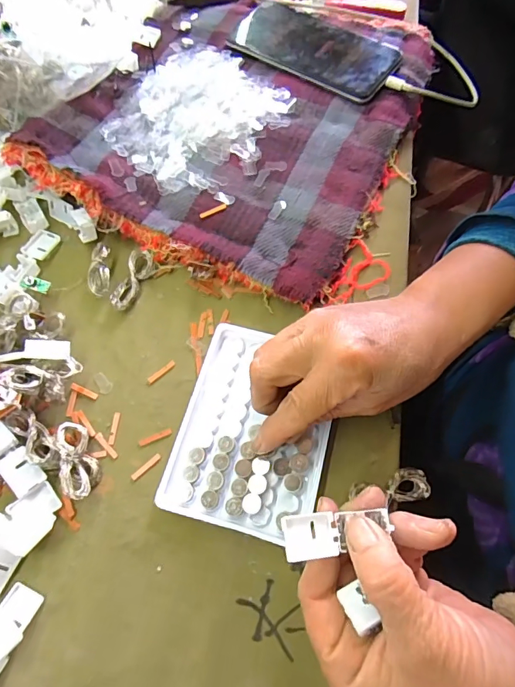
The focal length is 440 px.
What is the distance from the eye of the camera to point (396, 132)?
37.6cm

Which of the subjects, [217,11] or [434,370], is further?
[217,11]

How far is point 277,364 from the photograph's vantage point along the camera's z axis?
24.4 centimetres

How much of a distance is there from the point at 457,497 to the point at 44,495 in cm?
30.3

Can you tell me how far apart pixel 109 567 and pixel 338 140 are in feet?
1.195

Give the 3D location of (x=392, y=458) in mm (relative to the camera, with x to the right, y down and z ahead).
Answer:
(86, 73, 277)

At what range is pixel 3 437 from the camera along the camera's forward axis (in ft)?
0.893

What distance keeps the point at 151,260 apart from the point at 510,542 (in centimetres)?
34.0

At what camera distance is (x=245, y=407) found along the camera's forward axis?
0.293 m

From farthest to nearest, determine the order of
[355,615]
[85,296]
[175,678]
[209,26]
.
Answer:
[209,26] → [85,296] → [175,678] → [355,615]

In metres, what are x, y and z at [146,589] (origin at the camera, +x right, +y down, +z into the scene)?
(-0.065, 0.143, 0.254)

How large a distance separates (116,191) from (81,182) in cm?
2.6

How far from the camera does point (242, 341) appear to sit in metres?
0.314

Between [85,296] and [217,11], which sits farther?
[217,11]

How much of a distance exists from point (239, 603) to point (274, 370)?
0.135 metres

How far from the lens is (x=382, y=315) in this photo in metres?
0.254

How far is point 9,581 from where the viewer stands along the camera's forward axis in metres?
0.254

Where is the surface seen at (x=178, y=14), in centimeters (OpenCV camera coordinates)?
(-8.3, -34.5, 45.8)

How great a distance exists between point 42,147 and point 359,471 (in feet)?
1.107

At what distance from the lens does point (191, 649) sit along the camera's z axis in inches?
9.46

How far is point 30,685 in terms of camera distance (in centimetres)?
23.4

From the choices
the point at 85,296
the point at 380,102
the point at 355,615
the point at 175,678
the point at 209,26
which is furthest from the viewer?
the point at 209,26

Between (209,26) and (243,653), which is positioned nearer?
(243,653)
